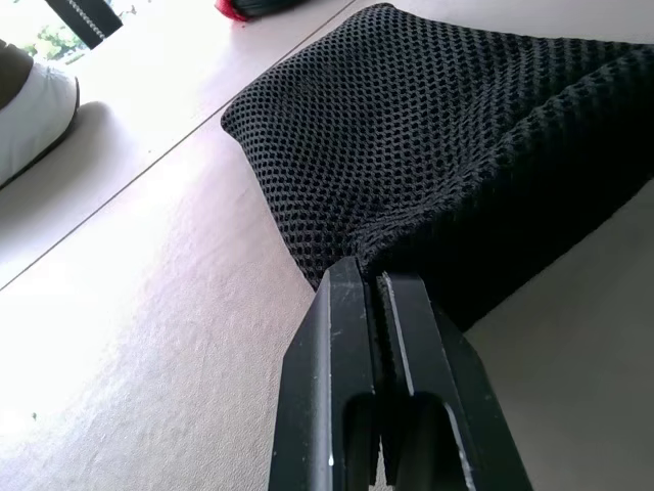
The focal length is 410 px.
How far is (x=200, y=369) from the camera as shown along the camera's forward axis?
0.126 meters

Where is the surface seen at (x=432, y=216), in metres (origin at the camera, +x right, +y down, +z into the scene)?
(0.023, -0.006, 0.091)

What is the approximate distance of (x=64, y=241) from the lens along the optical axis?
0.725 ft

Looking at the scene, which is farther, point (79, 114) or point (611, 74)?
point (79, 114)

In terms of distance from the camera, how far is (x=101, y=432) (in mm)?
127

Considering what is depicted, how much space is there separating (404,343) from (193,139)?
0.675 feet

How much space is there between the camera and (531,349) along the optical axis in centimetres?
9.4

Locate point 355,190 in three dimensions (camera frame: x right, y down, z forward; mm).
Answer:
(9, -18, 137)

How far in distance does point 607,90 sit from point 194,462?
0.470 ft

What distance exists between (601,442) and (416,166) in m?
0.088

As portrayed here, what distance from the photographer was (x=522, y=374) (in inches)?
3.60

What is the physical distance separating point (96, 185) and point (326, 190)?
7.21 inches

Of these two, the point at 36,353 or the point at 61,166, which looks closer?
the point at 36,353

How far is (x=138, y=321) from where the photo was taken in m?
0.150

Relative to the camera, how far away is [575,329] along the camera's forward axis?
0.305ft

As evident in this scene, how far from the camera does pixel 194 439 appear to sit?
0.113 meters

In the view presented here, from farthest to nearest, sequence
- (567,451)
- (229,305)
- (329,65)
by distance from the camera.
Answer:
(329,65), (229,305), (567,451)

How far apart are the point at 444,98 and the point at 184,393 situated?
13.4cm

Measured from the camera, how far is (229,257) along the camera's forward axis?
0.149 meters

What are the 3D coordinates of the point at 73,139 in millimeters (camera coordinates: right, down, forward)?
(-209, -86, 325)

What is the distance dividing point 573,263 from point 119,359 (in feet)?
0.478

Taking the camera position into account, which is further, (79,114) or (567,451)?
(79,114)

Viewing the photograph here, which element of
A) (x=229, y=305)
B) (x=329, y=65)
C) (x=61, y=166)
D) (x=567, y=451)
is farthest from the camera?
(x=61, y=166)
